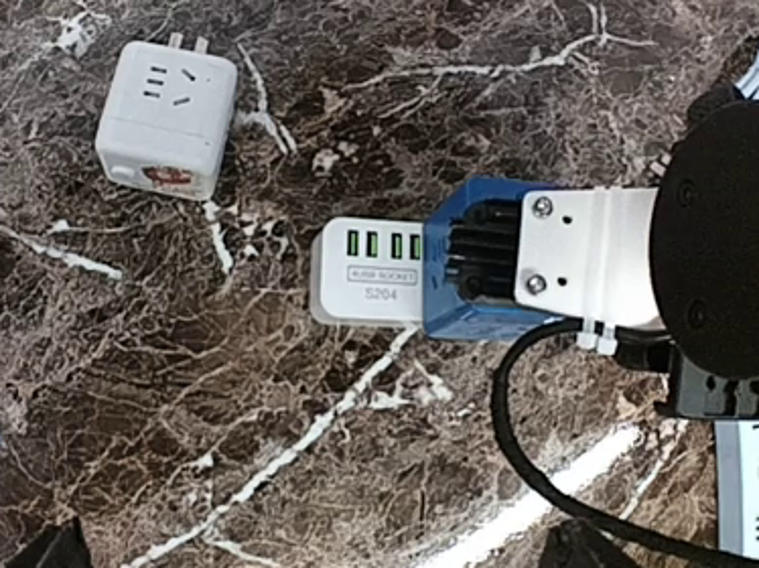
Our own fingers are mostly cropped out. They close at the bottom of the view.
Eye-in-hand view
Should the TCP slide left or right to align with the white power strip at 364,285?
right
